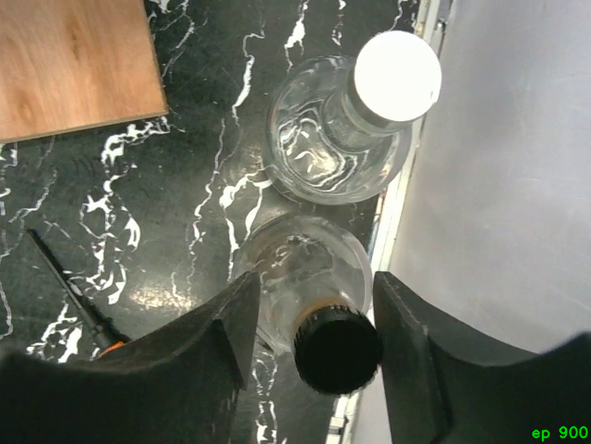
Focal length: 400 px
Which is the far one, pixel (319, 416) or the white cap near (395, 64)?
pixel (319, 416)
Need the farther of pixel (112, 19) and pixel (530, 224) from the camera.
pixel (112, 19)
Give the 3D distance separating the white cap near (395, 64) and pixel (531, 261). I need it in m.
0.127 m
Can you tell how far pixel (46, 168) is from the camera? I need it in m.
0.357 m
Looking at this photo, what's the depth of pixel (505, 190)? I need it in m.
0.234 m
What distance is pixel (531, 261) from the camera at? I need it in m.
0.196 m
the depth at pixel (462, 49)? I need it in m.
0.347 m
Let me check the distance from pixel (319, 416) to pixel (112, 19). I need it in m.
0.404 m
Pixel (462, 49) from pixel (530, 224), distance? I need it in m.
0.213 m
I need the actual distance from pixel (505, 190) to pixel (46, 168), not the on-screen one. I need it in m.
0.363 m
